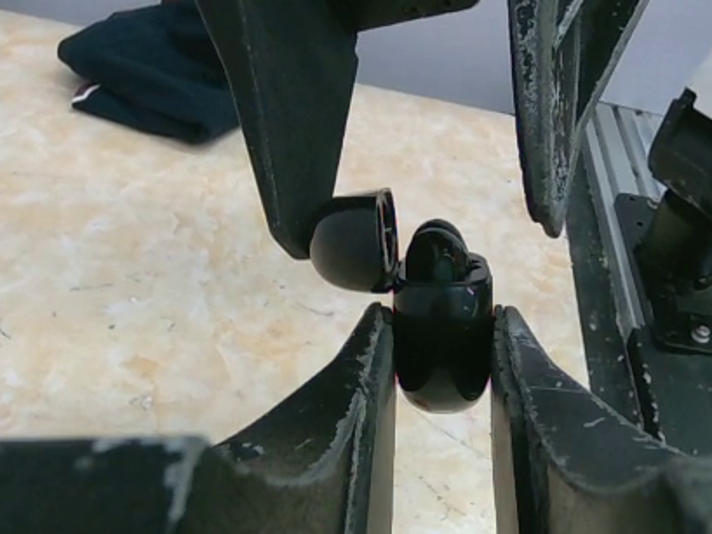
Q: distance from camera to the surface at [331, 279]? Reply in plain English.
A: The surface at [331, 279] lies at roughly 14.0 centimetres from the camera.
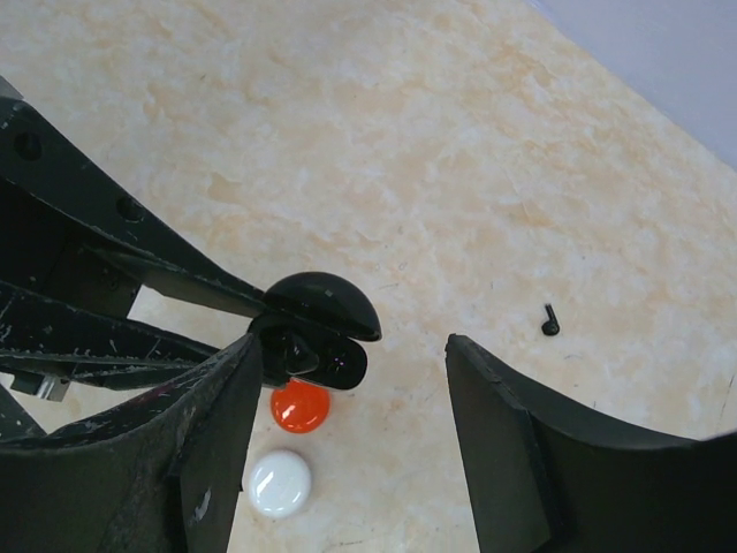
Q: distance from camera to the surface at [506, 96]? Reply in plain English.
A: The surface at [506, 96] lies at roughly 52.6 centimetres from the camera.
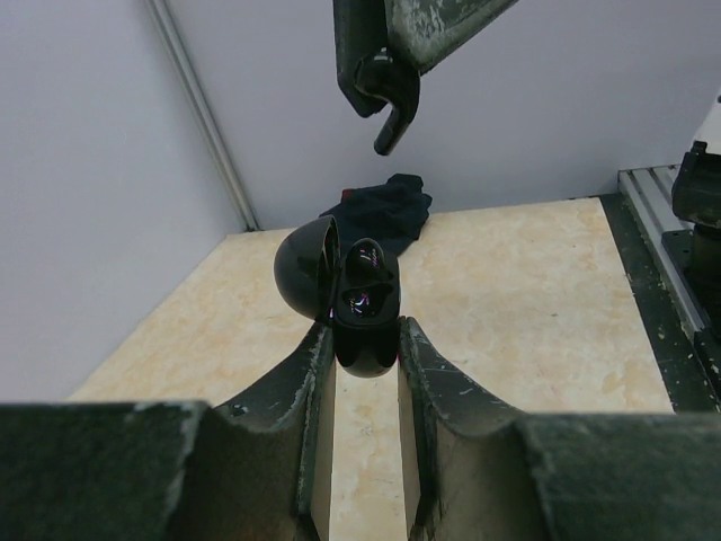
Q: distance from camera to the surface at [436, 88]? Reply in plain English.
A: The surface at [436, 88] lies at roughly 72.5 centimetres from the camera.
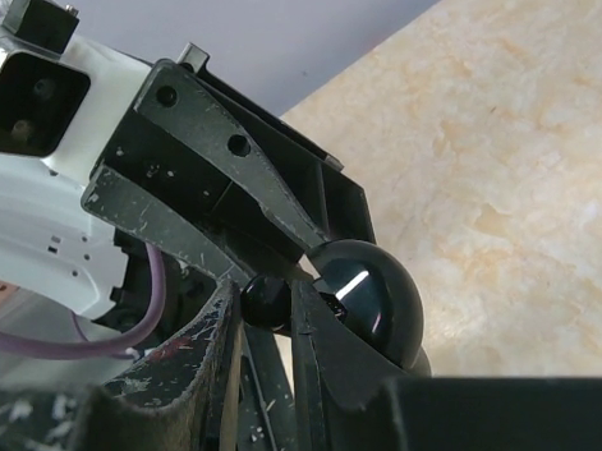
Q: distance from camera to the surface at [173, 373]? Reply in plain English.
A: The surface at [173, 373] lies at roughly 7.9 centimetres from the camera.
